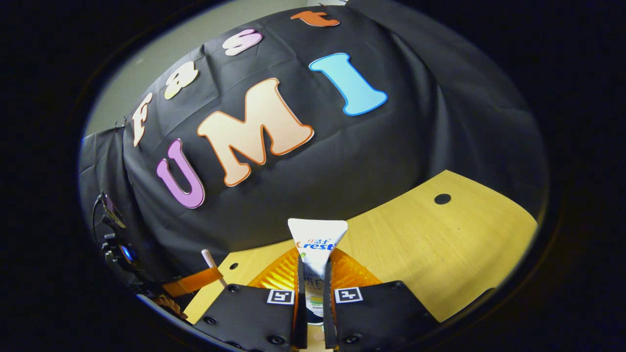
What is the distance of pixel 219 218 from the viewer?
1.851 ft

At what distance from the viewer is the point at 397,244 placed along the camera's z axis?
317 millimetres

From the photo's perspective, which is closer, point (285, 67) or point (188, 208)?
point (285, 67)

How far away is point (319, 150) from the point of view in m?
0.476

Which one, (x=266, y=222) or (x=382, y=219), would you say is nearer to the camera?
(x=382, y=219)

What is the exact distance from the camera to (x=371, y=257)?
1.059ft

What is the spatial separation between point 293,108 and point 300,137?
0.355ft

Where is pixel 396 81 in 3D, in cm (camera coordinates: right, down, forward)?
(29.6, -39.3, 38.7)

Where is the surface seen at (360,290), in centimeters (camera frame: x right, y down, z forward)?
(2.6, 6.7, 6.1)

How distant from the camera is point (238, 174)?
49.7 centimetres

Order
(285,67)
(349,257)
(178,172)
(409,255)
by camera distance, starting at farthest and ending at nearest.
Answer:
(178,172), (285,67), (409,255), (349,257)

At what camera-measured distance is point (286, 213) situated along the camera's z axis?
0.553 metres

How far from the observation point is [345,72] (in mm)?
394

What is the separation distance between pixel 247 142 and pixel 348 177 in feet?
1.166

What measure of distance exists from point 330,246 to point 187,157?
25.44 inches

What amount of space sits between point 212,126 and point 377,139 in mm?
571

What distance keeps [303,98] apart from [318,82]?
8.0 centimetres

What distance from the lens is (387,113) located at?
0.431 m

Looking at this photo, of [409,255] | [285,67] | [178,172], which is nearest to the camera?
[409,255]

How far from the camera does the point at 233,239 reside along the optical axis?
0.610 metres

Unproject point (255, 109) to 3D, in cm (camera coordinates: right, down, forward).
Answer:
(-18.4, -25.8, 43.3)

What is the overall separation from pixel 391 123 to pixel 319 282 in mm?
525

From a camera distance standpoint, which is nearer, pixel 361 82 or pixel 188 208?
pixel 361 82
